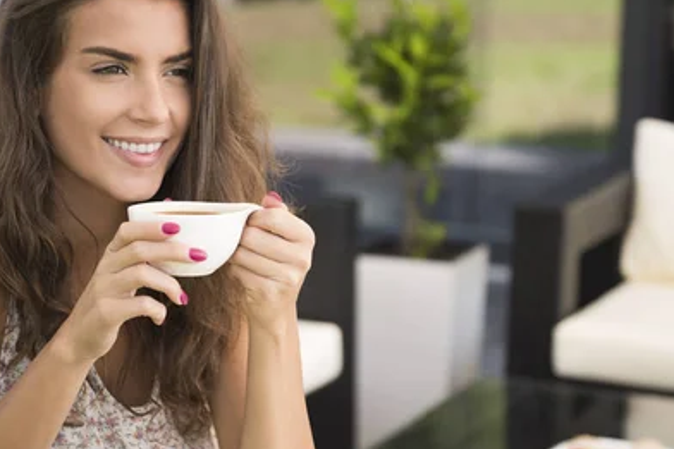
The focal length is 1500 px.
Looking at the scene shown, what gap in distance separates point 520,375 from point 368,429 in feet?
1.77

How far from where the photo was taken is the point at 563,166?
6517 mm

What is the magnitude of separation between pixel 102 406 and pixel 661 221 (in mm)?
2681

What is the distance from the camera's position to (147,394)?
1854 mm

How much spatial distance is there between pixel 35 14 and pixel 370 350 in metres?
2.73

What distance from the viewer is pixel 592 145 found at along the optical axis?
6.33 meters

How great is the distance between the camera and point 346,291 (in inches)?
147

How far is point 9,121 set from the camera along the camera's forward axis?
1673 millimetres

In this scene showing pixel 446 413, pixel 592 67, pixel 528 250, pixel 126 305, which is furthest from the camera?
pixel 592 67

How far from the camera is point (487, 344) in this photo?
547 centimetres

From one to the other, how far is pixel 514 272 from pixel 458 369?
0.52m

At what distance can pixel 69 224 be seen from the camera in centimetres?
178

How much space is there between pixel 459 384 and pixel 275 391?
2.64 meters

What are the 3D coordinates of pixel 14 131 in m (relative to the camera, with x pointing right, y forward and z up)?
(-0.36, 1.67, 0.10)

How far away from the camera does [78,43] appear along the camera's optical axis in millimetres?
1655

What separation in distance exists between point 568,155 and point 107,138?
500cm

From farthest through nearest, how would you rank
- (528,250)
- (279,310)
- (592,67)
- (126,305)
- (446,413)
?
(592,67)
(528,250)
(446,413)
(279,310)
(126,305)

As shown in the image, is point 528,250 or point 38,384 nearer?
point 38,384

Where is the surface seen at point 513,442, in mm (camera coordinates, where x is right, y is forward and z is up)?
(357, 3036, -442)

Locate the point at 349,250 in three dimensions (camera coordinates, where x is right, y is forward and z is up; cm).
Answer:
(3, 375, -6)

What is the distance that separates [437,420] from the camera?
10.5 feet

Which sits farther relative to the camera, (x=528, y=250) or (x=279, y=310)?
(x=528, y=250)

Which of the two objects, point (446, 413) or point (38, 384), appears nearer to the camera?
point (38, 384)
